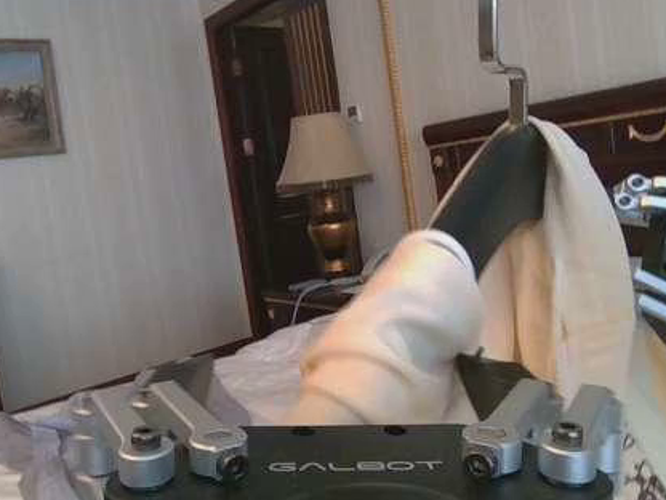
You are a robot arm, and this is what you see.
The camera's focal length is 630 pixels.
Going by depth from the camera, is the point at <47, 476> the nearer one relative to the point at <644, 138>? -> Yep
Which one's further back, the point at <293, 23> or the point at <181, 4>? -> That's the point at <181, 4>.
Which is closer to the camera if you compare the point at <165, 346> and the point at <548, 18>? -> The point at <548, 18>, I think.
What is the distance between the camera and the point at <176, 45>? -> Around 3.66 metres.
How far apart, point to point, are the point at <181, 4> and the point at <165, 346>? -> ~2.04 metres
